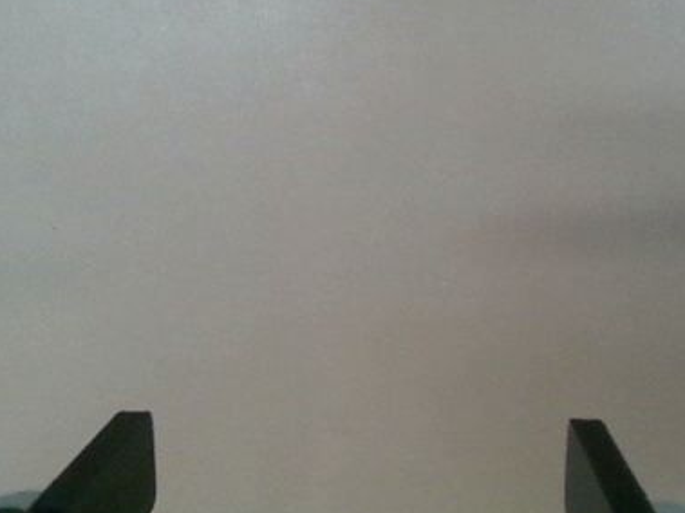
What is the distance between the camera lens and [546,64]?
1.832 ft

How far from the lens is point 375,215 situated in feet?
2.008

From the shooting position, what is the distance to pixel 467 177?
0.593 meters

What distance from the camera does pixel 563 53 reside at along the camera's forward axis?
55.5 centimetres

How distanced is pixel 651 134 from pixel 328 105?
0.903 ft

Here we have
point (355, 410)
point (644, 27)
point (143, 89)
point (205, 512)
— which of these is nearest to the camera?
point (644, 27)

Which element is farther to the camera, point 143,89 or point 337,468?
point 337,468

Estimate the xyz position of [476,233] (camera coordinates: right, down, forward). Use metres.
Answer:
(0.117, -0.020, 0.607)

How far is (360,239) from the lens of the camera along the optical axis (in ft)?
2.033

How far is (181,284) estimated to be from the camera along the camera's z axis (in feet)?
2.135

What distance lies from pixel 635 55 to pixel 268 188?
13.02 inches

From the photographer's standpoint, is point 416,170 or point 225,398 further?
point 225,398

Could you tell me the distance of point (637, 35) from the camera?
1.782 ft

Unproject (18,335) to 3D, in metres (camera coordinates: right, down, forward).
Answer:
(-0.298, 0.071, 0.683)

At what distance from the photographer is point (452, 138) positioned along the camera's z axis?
23.03 inches

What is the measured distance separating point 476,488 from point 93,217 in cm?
43.3

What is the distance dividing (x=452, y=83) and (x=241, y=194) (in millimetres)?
206

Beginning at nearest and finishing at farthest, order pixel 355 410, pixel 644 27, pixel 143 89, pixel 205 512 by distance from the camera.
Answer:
pixel 644 27 → pixel 143 89 → pixel 355 410 → pixel 205 512

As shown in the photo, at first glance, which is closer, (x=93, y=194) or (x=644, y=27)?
(x=644, y=27)

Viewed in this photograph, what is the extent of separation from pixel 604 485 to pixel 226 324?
1.822 ft

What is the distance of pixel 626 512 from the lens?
11.6 centimetres

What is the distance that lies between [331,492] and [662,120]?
1.502 ft

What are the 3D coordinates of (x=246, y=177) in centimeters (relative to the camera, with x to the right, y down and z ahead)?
(-8.2, -6.9, 61.6)
